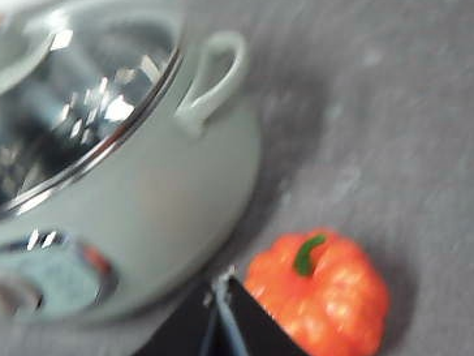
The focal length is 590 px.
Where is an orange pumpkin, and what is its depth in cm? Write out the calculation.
Location: (314, 281)
Edge pixels: (277, 240), (376, 347)
Size in pixels = √((376 − 277)² + (347 − 240)²) = 146 px
Actual size ≈ 7.9 cm
Depth = focal length × actual size ÷ size in pixels = 590 × 7.9 ÷ 146 = 31.9 cm
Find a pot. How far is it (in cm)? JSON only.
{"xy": [80, 170], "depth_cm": 32.5}
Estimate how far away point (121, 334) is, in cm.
41.7
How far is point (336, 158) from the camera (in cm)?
43.4
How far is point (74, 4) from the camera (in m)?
0.464
